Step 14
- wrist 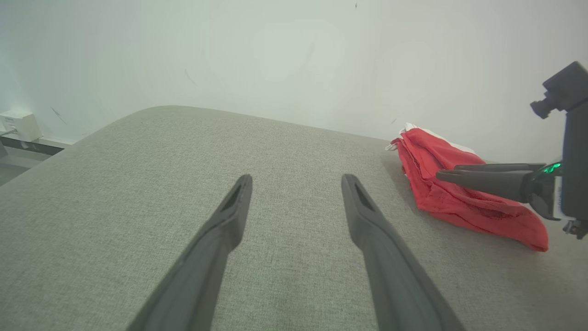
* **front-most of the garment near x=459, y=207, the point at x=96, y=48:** The garment near x=459, y=207
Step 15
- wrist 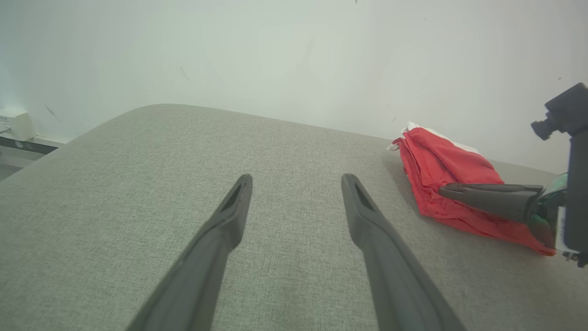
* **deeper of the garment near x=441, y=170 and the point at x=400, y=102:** The point at x=400, y=102
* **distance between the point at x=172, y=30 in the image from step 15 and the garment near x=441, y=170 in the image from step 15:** 25.4 inches
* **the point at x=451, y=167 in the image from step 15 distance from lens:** 10.6 inches
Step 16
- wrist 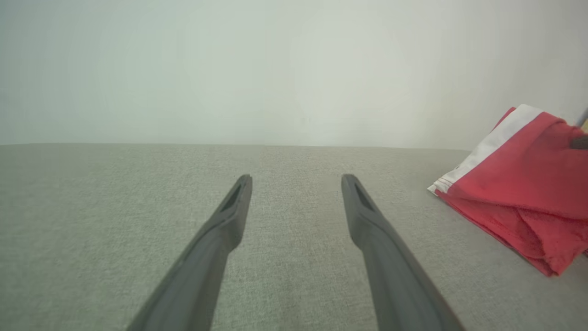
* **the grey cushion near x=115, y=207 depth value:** 8.0 inches
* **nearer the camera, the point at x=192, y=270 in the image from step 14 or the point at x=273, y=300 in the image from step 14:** The point at x=192, y=270 in the image from step 14
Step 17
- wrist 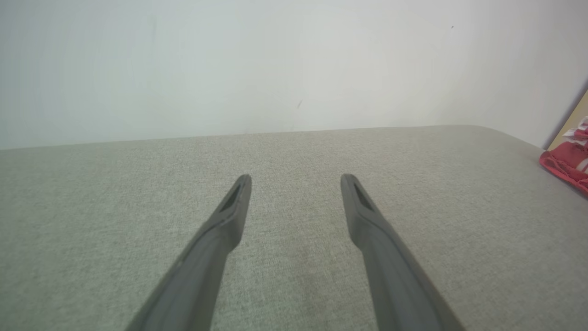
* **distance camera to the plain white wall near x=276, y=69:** 18.0 inches
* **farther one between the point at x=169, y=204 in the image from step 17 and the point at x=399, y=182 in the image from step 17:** The point at x=399, y=182 in the image from step 17
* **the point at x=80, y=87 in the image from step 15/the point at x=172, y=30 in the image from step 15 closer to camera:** The point at x=172, y=30 in the image from step 15
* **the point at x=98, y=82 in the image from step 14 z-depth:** 24.3 inches
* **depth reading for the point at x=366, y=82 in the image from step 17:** 21.1 inches
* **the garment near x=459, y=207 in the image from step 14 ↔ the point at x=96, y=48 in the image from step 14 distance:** 34.4 inches
